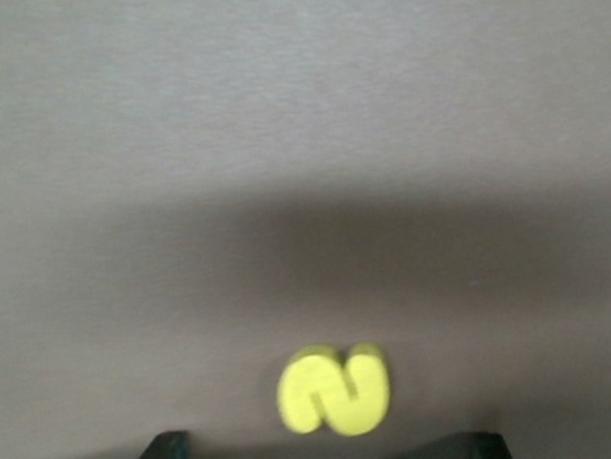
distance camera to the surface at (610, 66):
0.131 meters
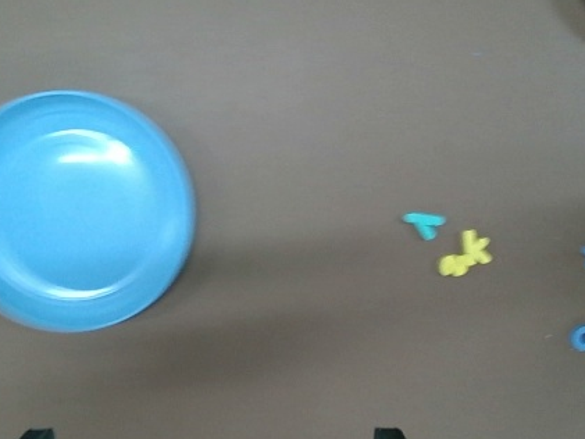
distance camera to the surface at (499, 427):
0.538 meters
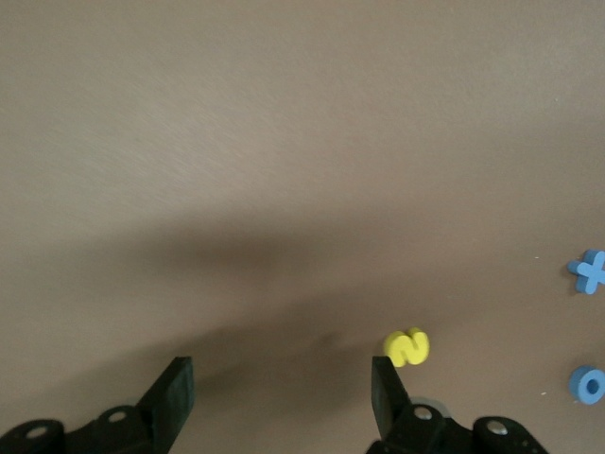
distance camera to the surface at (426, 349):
0.216 meters
